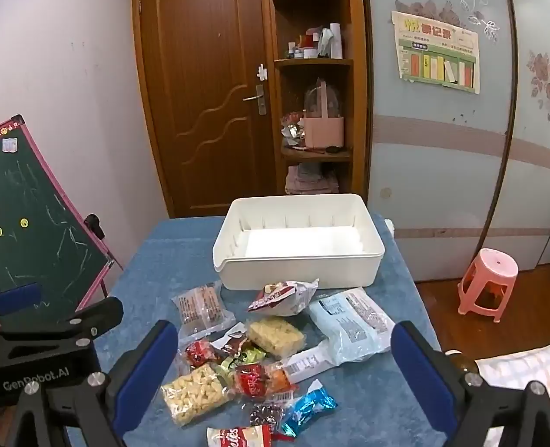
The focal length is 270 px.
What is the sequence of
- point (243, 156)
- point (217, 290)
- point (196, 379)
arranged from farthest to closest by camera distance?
point (243, 156) → point (217, 290) → point (196, 379)

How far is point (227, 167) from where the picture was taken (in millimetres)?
1735

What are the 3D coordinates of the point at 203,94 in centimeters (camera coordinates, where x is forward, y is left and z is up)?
(149.1, 44.6, 81.6)

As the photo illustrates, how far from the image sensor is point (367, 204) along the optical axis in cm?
111.9

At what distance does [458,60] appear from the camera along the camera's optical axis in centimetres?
73.0

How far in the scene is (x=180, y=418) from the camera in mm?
264

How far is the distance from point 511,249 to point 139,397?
1.88m

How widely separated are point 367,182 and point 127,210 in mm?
1306

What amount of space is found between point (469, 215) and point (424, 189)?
338 millimetres

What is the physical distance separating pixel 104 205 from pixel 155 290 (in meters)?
0.97

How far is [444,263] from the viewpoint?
1.26 meters

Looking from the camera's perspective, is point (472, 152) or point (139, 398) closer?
point (139, 398)

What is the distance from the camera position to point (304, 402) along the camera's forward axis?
0.28m

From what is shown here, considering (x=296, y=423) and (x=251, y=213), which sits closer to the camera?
(x=296, y=423)

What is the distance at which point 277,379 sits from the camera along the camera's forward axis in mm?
307

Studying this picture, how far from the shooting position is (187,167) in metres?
1.75

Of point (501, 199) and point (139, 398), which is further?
point (501, 199)

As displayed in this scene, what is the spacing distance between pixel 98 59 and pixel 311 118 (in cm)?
119.0

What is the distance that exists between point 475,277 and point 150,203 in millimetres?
1982

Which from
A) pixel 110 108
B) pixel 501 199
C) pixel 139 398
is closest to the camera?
pixel 139 398

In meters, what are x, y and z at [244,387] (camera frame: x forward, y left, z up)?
(0.298, 0.042, -0.212)

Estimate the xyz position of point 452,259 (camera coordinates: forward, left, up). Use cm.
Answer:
(124.0, -99.6, -18.3)

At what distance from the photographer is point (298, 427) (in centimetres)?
25.9
